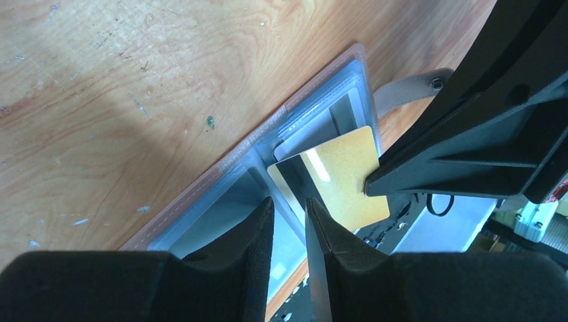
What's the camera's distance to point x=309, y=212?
11.7 cm

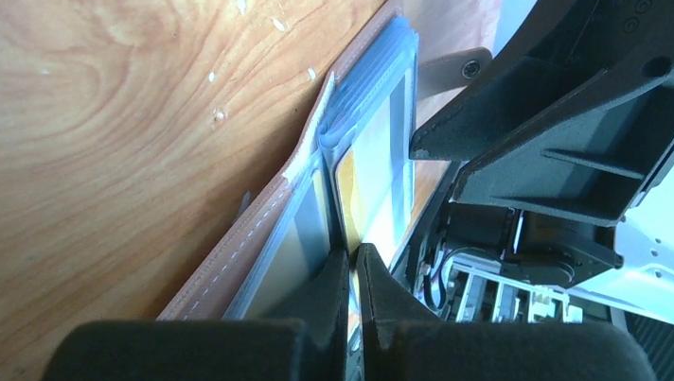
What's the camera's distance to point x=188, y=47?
7.3 cm

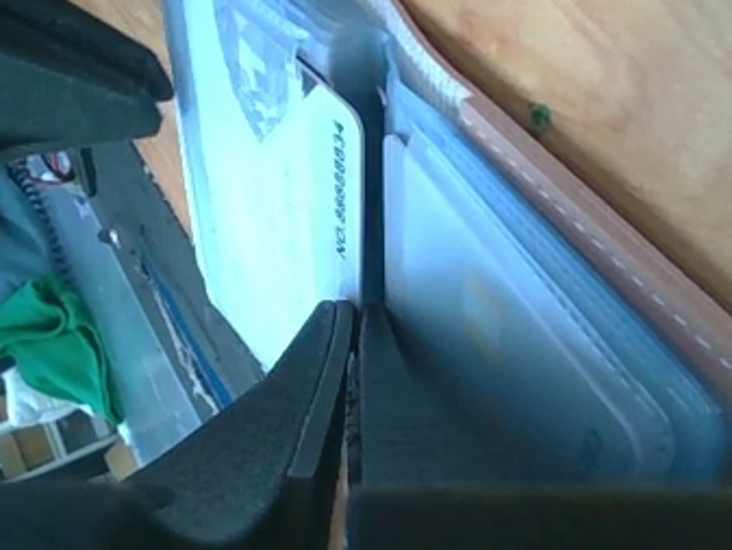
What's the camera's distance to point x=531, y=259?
10.3 cm

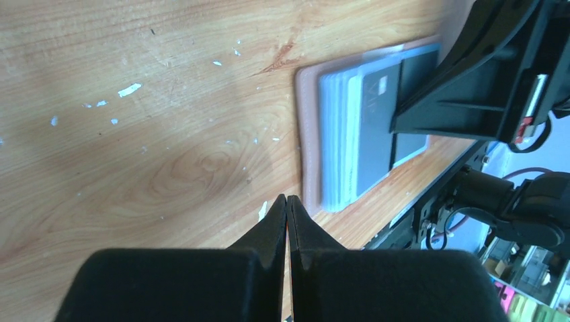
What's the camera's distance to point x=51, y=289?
11.5 cm

